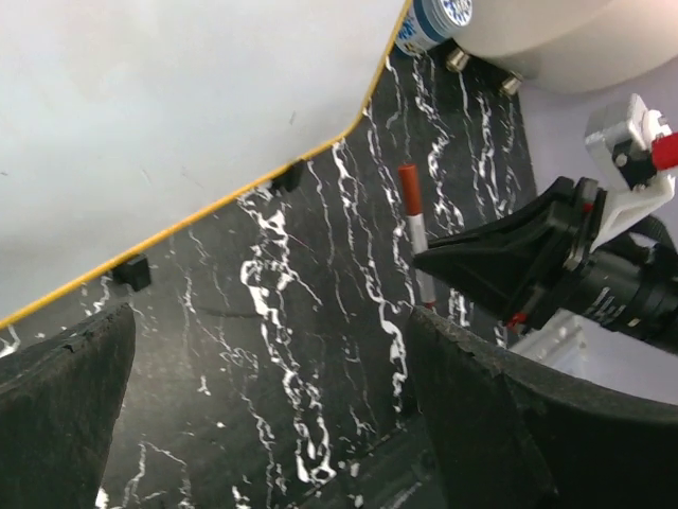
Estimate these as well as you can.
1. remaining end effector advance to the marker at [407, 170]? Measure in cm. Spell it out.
eighteen centimetres
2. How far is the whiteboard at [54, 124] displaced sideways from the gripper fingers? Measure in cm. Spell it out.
nine centimetres to the left
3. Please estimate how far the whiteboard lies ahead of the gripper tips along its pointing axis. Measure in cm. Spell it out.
eight centimetres
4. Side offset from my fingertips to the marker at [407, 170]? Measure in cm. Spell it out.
ten centimetres to the right
